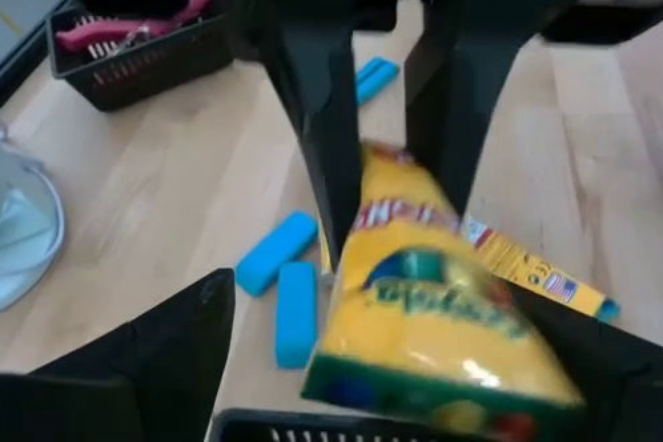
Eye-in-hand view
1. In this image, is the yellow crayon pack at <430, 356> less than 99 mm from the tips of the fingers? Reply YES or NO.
YES.
